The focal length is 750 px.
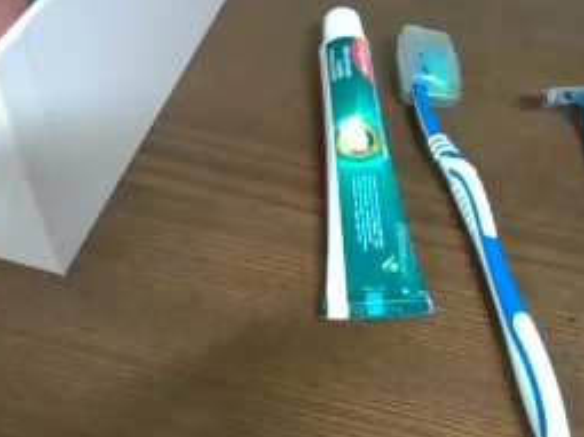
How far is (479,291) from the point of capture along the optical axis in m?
0.255

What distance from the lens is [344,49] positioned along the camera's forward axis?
11.77 inches

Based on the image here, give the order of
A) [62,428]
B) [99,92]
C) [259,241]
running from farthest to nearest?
[259,241] → [99,92] → [62,428]

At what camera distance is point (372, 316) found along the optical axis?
0.808ft

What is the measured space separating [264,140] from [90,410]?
0.126 meters

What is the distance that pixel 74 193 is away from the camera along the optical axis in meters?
0.242

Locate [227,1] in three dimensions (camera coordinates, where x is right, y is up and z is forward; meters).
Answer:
(-0.030, 0.103, 0.352)

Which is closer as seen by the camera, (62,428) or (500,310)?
(62,428)

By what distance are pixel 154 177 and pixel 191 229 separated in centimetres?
3.0

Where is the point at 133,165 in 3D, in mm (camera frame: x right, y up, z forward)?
(-60, 20, 285)

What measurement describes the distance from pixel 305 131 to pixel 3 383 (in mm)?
147

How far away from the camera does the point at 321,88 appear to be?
317 mm

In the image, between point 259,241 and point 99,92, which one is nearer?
point 99,92

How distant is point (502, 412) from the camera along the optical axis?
22.7cm

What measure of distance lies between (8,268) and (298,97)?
0.135 metres

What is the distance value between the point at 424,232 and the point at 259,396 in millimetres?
87

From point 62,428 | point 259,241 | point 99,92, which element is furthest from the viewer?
point 259,241

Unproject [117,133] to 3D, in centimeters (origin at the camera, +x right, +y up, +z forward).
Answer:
(-6.2, 3.0, 26.5)

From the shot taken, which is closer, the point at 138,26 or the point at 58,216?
the point at 58,216

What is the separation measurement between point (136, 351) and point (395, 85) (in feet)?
0.524

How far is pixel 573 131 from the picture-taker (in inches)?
12.03

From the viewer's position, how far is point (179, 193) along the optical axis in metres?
0.278

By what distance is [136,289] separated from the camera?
251 millimetres
